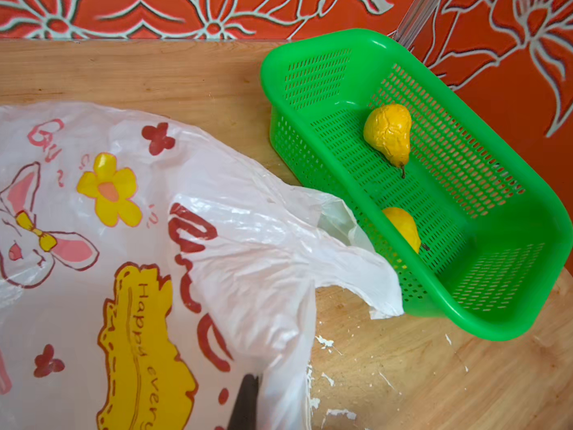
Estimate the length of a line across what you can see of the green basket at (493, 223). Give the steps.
Real size ≈ 37.8 cm
Edges: (277, 48), (539, 311)
Size in pixels = sqrt((539 - 277)^2 + (311 - 48)^2) = 371 px
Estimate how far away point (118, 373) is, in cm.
18.3
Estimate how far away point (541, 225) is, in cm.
34.0
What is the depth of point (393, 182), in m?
0.417
